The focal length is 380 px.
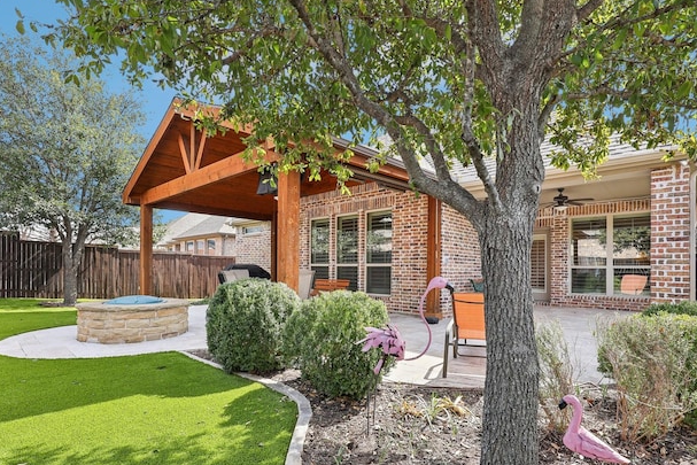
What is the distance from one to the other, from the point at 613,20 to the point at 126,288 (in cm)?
1481

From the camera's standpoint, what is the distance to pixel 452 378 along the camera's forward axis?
3848 mm

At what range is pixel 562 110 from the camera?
3.54 metres

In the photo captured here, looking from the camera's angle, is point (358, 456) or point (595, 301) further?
point (595, 301)

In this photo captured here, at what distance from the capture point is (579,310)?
30.7 ft

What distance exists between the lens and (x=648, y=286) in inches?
351

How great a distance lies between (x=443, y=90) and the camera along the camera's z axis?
347 cm

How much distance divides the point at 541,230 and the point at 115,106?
1346 cm

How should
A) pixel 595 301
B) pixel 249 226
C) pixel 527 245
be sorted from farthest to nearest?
pixel 249 226, pixel 595 301, pixel 527 245

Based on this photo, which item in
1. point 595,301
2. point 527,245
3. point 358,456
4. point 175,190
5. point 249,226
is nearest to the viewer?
point 527,245

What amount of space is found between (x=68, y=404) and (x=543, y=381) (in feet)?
12.9

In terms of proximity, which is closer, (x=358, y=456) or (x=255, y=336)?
(x=358, y=456)

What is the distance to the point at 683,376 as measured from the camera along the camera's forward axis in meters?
2.67

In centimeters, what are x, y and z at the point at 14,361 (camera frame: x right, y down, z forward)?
(-417, 160, 463)

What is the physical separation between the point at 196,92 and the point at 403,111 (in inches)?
74.1

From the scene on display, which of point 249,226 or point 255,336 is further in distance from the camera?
point 249,226

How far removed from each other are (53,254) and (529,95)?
14.6 meters

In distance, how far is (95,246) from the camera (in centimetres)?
1273

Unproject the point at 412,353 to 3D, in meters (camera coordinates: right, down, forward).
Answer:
(0.86, 1.61, 5.05)

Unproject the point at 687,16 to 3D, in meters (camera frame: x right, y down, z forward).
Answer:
(2.05, -1.31, 2.34)

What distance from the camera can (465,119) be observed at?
1.78 metres

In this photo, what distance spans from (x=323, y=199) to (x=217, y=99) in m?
7.42

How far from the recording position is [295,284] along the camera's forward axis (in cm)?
514
